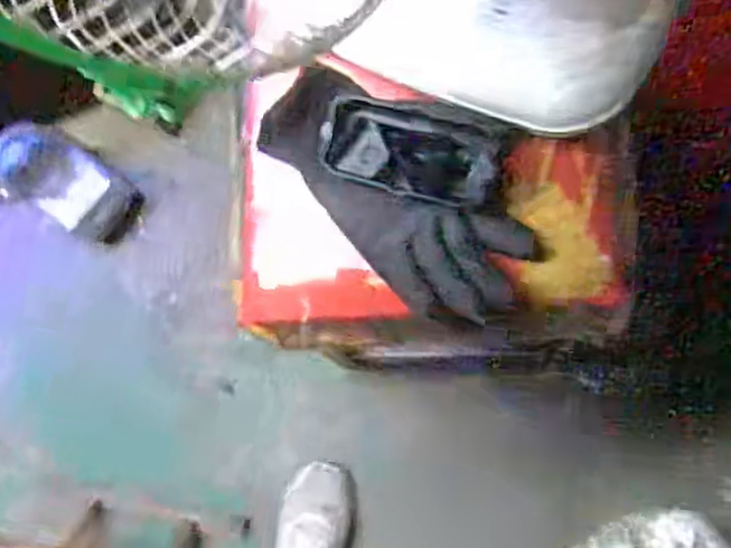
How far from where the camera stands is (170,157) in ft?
3.584

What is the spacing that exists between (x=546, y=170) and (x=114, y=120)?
0.749 m

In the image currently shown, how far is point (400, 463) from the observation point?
1.012 m

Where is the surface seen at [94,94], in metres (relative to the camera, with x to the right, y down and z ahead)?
(-0.377, -0.250, 1.032)

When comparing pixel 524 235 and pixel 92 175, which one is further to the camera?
pixel 92 175

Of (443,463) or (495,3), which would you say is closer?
(495,3)

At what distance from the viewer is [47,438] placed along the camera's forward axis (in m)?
1.090

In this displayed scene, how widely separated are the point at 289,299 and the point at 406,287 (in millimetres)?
81

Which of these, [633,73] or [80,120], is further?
[80,120]

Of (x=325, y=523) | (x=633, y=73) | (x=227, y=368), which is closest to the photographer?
(x=633, y=73)

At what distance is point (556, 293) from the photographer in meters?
0.491

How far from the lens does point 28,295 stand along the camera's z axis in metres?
1.117

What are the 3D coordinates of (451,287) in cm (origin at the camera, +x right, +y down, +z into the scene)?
(5.7, 0.9, 49.4)

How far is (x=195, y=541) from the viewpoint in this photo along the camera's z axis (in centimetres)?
98.9

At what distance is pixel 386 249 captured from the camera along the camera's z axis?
49.7 centimetres

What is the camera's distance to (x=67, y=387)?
109.6cm

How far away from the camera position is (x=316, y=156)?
1.617ft

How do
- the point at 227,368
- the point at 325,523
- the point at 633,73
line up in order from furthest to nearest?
the point at 227,368 → the point at 325,523 → the point at 633,73

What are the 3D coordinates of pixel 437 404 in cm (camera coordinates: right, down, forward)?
(9.7, 17.7, 100.6)

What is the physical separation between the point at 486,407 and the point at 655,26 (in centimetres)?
63.9

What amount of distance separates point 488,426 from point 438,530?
159 mm

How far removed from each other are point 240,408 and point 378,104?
674mm

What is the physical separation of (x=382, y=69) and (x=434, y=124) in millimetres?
50
